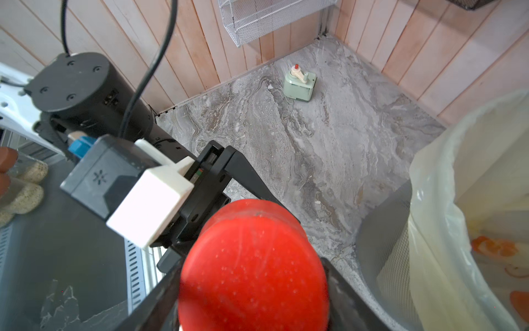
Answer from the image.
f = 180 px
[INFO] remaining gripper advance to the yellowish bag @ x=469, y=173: 13.4 cm
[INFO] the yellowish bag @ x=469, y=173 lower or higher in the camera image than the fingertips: higher
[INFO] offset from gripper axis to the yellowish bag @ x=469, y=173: right 25.9 cm and down 2.2 cm
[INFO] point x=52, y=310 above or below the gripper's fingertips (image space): below
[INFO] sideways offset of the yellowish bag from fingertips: right 25.9 cm
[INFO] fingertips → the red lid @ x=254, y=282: 2.3 cm
